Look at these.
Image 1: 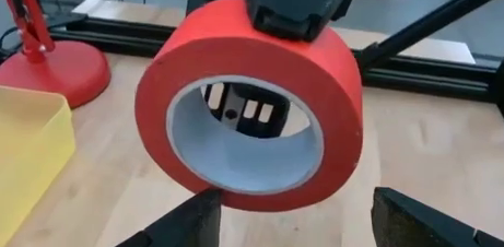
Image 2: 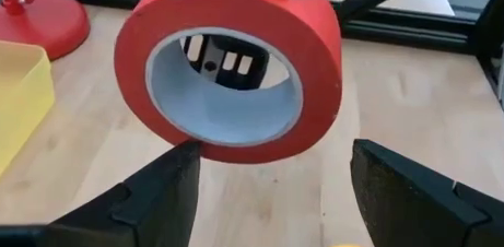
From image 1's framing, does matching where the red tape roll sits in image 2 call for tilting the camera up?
no
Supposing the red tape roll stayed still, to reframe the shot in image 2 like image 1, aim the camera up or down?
up
